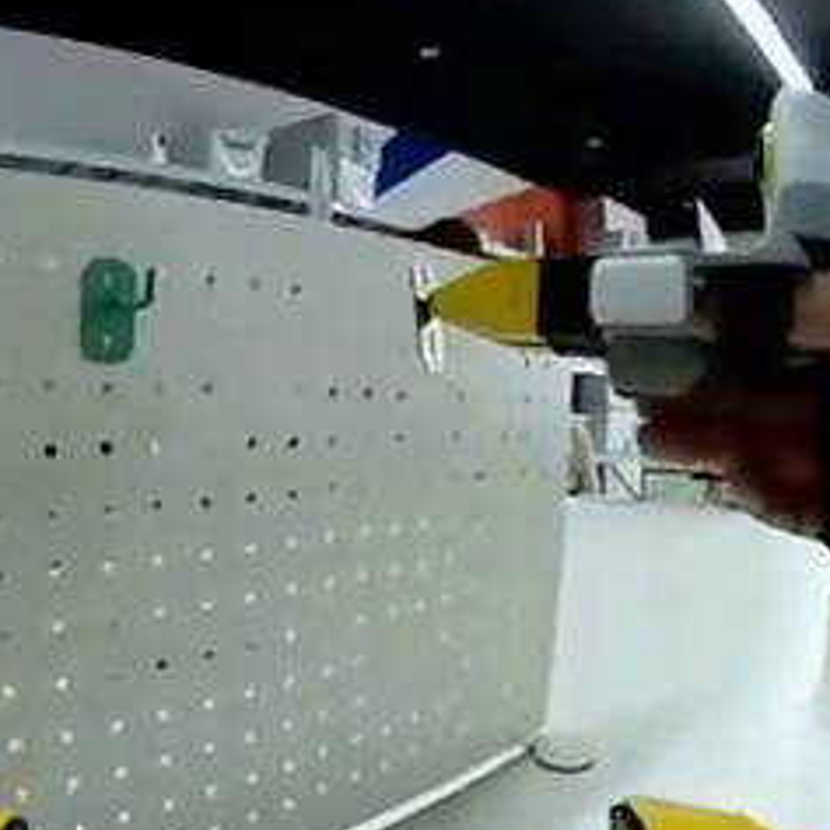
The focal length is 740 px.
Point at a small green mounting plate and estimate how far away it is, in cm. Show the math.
Position in the image: (117, 292)
Edges: (119, 260), (119, 362)
Size in the image = 362 − 260 = 102 px
Actual size ≈ 4.4 cm
Depth = focal length × actual size / size in the image = 740 × 4.4 / 102 = 31.9 cm
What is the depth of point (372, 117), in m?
3.610
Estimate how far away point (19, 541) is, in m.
0.288
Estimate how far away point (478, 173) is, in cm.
431.6
